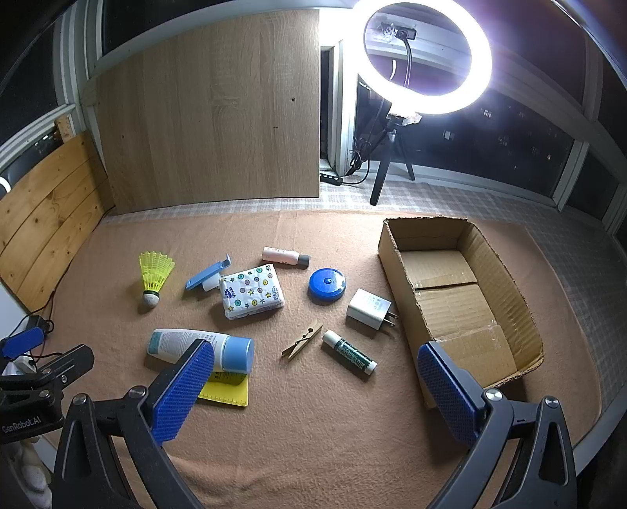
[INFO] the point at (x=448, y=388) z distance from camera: 2.8 in
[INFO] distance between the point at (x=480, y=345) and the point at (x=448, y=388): 10.2 in
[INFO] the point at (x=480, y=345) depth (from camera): 10.1 in
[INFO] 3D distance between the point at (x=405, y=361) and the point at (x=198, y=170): 20.2 in
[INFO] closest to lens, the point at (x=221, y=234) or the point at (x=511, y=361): the point at (x=511, y=361)
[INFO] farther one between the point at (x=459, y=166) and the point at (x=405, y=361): the point at (x=459, y=166)
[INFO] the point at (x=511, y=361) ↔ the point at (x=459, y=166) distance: 22.0 in
